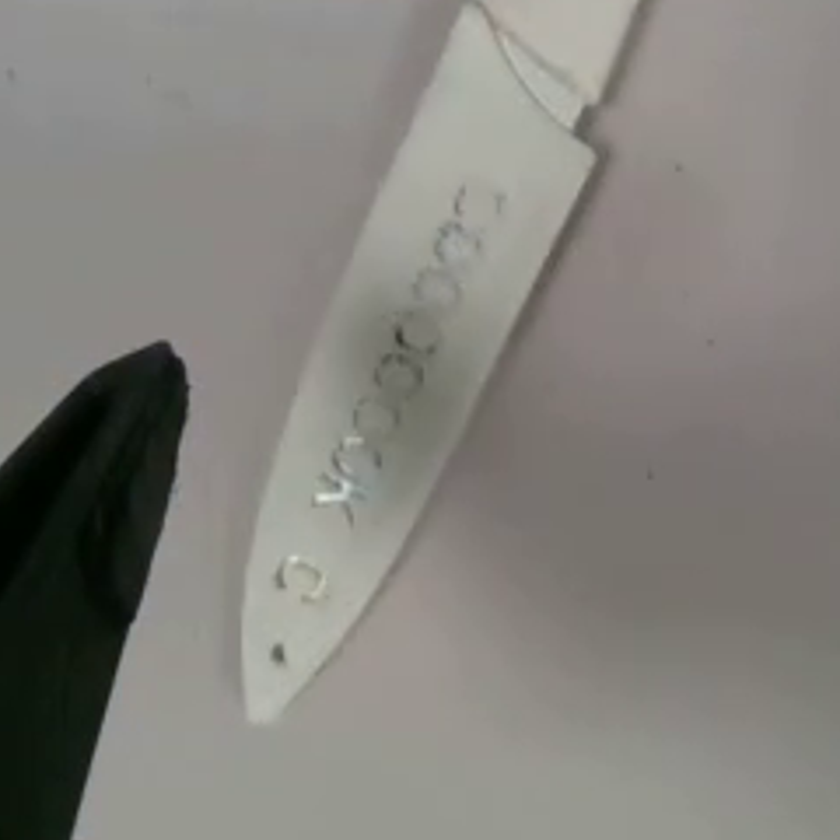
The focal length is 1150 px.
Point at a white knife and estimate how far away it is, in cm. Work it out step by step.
Location: (484, 183)
Edge pixels: (380, 197), (536, 268)
Apparent size = sqrt((536 - 380)^2 + (268 - 197)^2) = 171 px
True size: about 2.6 cm
Depth = focal length * true size / apparent size = 1150 * 2.6 / 171 = 17.5 cm
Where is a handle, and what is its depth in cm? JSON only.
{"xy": [561, 1], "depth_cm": 16.8}
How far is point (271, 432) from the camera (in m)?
0.179
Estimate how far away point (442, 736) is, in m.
0.187
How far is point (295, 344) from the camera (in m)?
0.177
